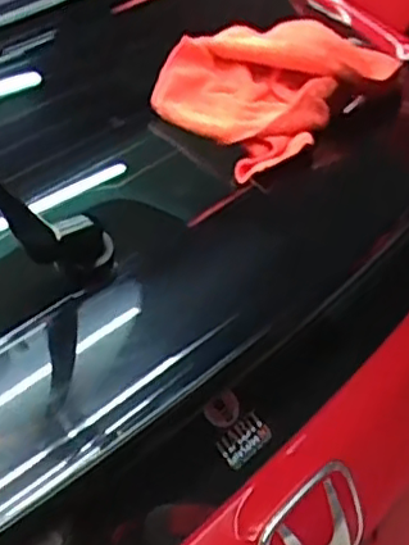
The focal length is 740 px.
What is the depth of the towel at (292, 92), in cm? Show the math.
Edge pixels: (236, 182), (392, 57)
Actual size ≈ 18.8 cm
Apparent size = √((392 − 236)² + (182 − 57)²) = 200 px
Depth = focal length × actual size ÷ apparent size = 740 × 18.8 ÷ 200 = 69.6 cm
